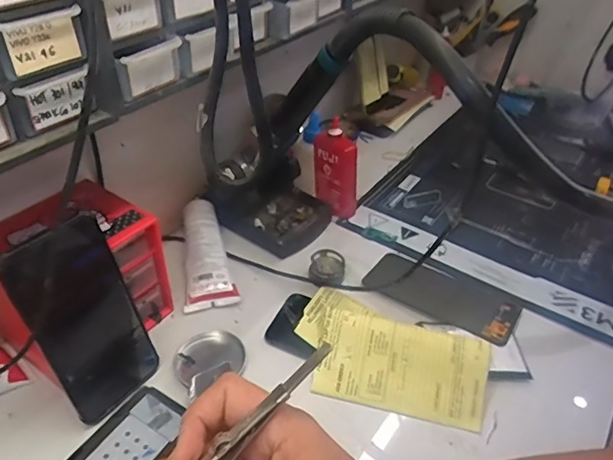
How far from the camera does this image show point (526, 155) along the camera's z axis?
0.353 m

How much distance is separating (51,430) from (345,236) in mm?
363

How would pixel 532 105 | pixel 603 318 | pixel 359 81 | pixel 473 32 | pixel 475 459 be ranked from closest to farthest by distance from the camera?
pixel 475 459 < pixel 603 318 < pixel 359 81 < pixel 532 105 < pixel 473 32

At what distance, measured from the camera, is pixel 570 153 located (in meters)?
0.798

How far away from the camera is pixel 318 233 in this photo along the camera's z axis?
0.607 meters

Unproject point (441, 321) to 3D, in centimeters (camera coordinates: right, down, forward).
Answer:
(13.6, 9.2, 51.4)

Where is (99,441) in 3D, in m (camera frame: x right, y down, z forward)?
(-0.166, 0.169, 0.411)

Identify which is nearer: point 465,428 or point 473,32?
point 465,428

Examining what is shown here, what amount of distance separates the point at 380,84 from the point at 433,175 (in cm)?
20.0

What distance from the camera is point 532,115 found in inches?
35.37

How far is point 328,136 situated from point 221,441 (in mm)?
408

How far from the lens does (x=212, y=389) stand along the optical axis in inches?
10.88

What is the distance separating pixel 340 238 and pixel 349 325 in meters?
0.173

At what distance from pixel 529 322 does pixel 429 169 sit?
300mm

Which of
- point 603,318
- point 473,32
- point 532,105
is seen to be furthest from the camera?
point 473,32

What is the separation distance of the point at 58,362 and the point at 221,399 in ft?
0.585

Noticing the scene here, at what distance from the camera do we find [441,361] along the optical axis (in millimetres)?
445

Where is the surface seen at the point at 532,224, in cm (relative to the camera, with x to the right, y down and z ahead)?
(28.0, -0.7, 63.2)

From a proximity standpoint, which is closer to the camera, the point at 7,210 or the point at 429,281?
the point at 7,210

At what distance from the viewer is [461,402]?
1.419ft

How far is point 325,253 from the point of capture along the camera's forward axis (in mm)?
568

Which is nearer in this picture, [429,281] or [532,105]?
[429,281]

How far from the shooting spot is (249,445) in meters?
0.274
